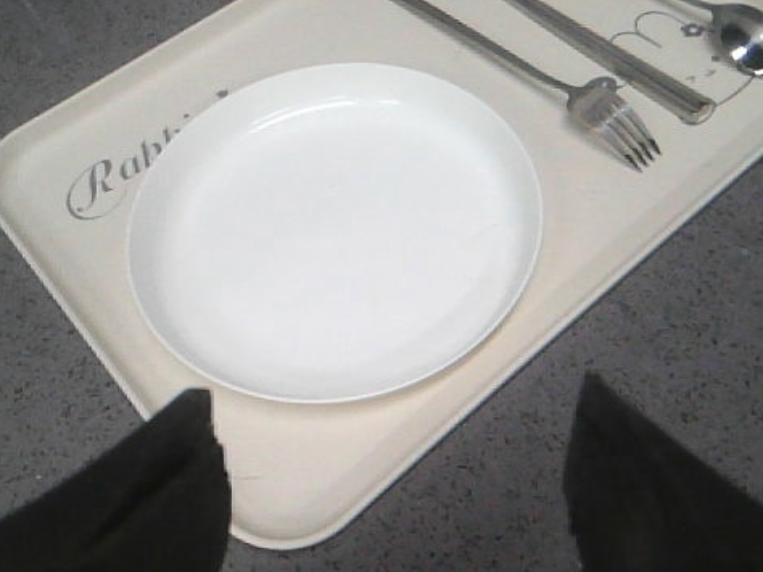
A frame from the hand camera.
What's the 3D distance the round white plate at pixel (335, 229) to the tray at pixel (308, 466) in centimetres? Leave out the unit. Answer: 11.1
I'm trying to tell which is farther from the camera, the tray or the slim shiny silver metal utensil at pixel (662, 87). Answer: slim shiny silver metal utensil
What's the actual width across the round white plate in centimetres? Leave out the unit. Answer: 18.1
